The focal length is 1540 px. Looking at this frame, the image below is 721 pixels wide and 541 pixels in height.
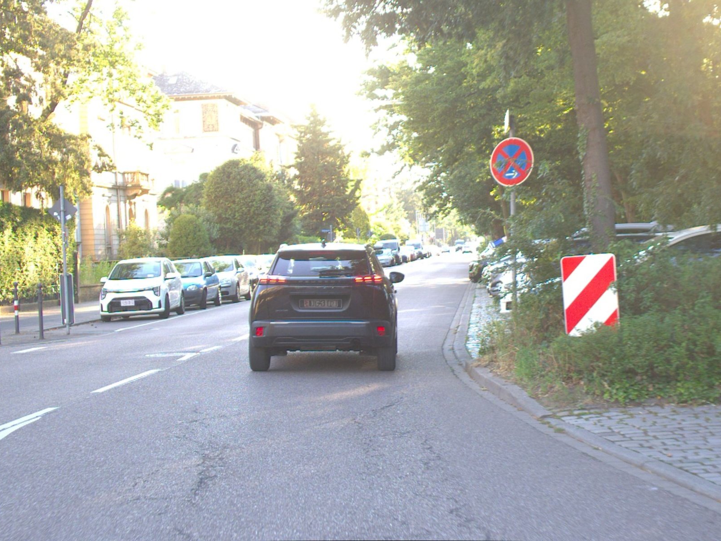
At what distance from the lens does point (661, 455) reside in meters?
11.3

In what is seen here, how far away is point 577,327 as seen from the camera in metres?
16.3

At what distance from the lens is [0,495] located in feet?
31.4

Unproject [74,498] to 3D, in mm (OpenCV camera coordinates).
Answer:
(-1762, 1393, 9543)

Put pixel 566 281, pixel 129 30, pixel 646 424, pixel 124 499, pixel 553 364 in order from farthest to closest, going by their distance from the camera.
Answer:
pixel 129 30 > pixel 566 281 > pixel 553 364 > pixel 646 424 > pixel 124 499

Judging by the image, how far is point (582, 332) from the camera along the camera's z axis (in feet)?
48.0

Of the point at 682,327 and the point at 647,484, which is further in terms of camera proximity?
the point at 682,327

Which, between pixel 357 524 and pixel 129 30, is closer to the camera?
pixel 357 524

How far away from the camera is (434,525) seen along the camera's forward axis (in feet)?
28.1

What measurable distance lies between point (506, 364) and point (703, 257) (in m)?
2.53

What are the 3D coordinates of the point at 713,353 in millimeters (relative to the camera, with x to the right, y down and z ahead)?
(3190, 746, 13921)

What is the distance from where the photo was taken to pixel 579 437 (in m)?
12.6

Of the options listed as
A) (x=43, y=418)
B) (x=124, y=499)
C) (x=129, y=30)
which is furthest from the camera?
(x=129, y=30)

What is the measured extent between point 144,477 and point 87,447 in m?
1.61

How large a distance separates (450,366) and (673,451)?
28.1 feet

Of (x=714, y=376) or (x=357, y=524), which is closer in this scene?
(x=357, y=524)

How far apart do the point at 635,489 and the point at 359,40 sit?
362 inches

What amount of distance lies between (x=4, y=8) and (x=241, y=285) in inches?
420

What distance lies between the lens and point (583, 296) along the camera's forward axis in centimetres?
1464

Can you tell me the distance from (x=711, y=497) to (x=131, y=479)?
3763mm

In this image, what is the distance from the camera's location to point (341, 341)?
17.6 m

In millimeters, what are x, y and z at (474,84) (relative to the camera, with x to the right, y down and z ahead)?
(4442, -7146, 59872)

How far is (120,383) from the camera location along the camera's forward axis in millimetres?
17670
